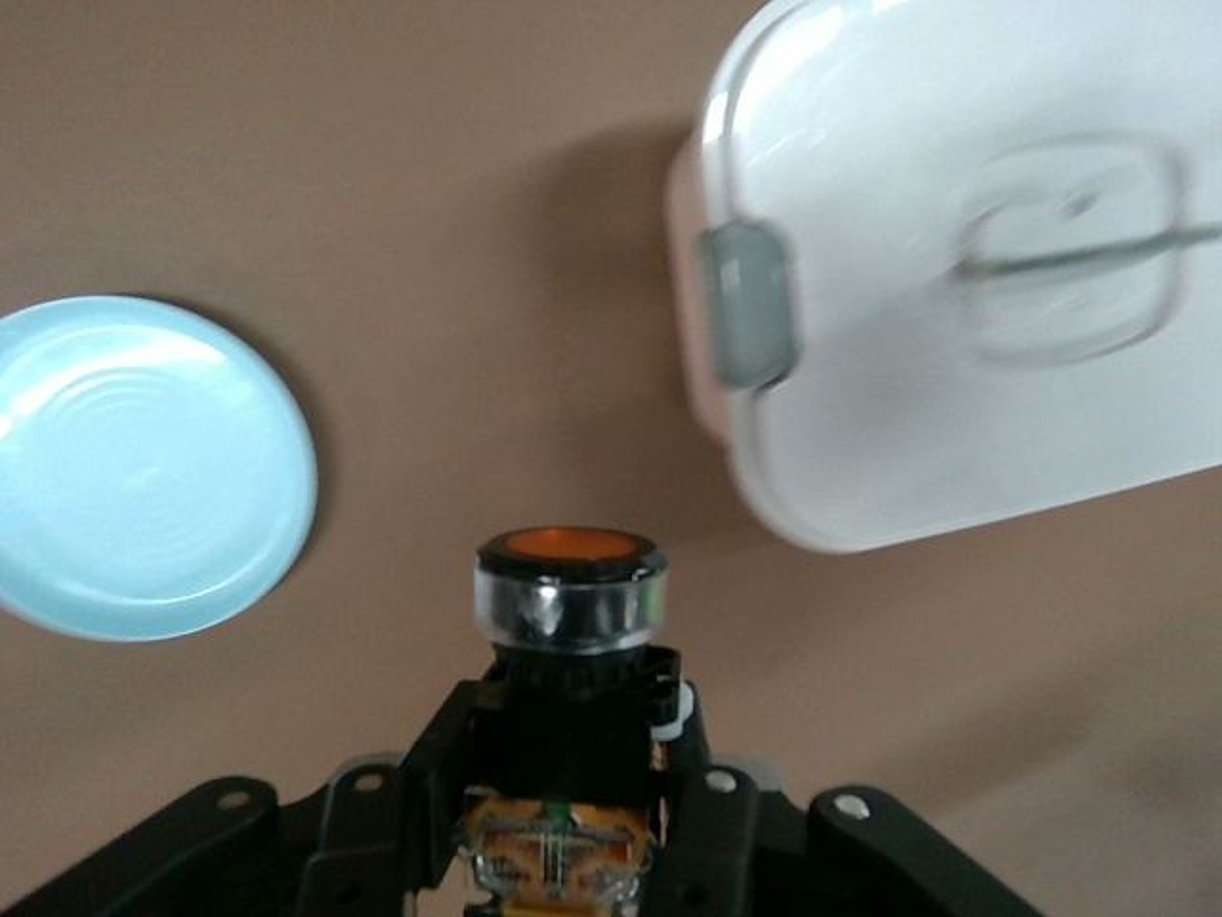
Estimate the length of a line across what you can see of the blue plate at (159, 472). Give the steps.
Actual size ~ 18.3 cm
Edge pixels: (158, 302), (158, 639)
Apparent size = 639 - 302 = 337 px
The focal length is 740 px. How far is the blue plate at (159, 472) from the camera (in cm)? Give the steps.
Distance = focal length * actual size / apparent size = 740 * 18.3 / 337 = 40.2 cm
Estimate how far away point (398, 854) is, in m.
0.092
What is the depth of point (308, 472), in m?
0.407
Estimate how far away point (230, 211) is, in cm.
38.3
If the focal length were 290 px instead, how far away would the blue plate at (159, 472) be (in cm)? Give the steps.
Distance = focal length * actual size / apparent size = 290 * 18.3 / 337 = 15.7 cm
